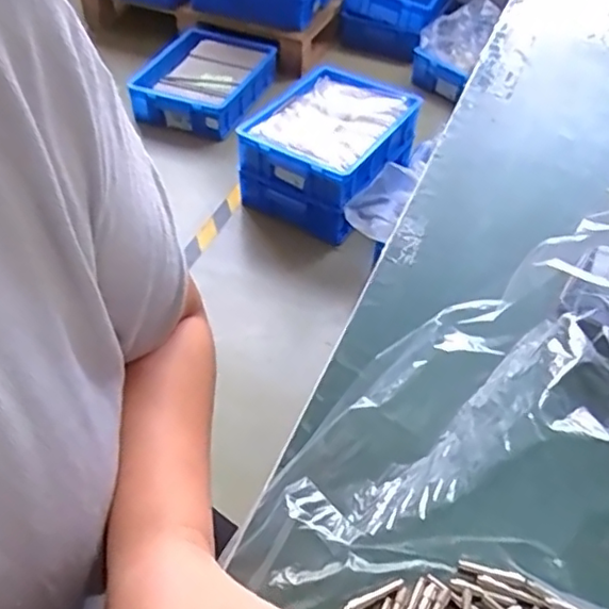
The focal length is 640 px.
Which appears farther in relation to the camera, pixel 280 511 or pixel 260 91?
pixel 260 91

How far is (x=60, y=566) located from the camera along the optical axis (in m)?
0.24

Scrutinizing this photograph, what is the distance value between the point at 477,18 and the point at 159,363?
6.887ft

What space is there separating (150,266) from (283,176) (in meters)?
1.28

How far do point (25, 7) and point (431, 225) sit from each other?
321 mm

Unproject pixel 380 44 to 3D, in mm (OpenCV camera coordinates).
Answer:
(275, -940, 2322)

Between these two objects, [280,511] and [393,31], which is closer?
[280,511]

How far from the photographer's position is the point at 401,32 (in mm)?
2265

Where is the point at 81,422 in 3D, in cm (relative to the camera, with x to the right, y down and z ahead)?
(-8.7, 4.6, 25.0)

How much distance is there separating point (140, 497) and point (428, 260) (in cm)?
25.7

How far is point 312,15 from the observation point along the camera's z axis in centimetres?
220.3

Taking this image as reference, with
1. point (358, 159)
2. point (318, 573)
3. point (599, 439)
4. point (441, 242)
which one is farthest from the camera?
point (358, 159)

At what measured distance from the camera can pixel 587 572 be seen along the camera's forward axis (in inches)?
10.61

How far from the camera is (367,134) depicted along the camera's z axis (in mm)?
1580

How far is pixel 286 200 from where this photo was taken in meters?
1.59

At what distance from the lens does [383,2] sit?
229.1 cm

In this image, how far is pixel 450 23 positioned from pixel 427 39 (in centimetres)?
9.1

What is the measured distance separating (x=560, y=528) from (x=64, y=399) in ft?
0.68

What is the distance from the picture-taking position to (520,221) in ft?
1.55

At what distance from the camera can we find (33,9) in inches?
8.46

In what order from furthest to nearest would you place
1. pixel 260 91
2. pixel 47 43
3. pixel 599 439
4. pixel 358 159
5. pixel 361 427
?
1. pixel 260 91
2. pixel 358 159
3. pixel 361 427
4. pixel 599 439
5. pixel 47 43

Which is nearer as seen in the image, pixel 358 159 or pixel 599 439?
pixel 599 439

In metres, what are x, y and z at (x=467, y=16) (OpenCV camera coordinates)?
(0.539, -0.949, 2.120)
